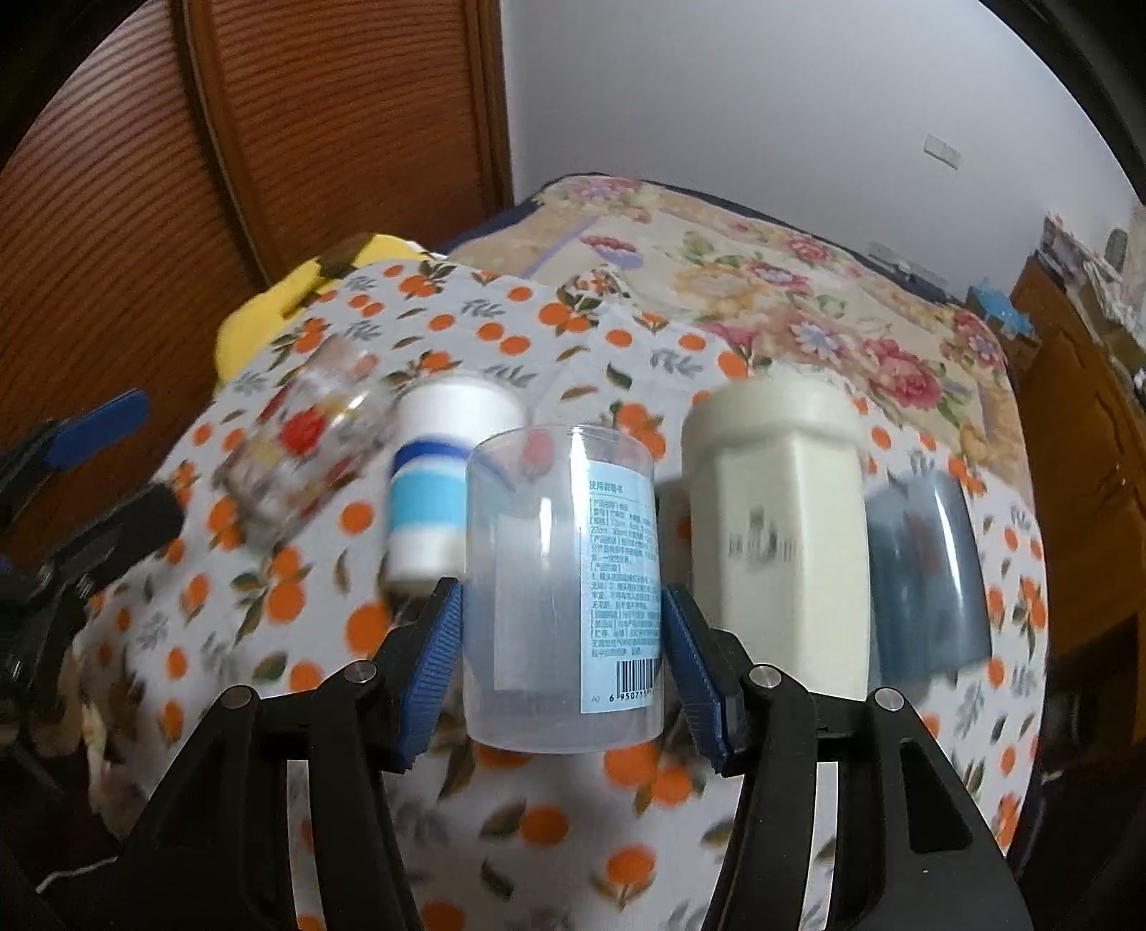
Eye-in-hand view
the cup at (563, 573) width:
4.8 cm.
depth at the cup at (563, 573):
9.6 cm.
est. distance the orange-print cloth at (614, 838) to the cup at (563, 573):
14.1 cm.
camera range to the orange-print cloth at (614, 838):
13.8 cm.
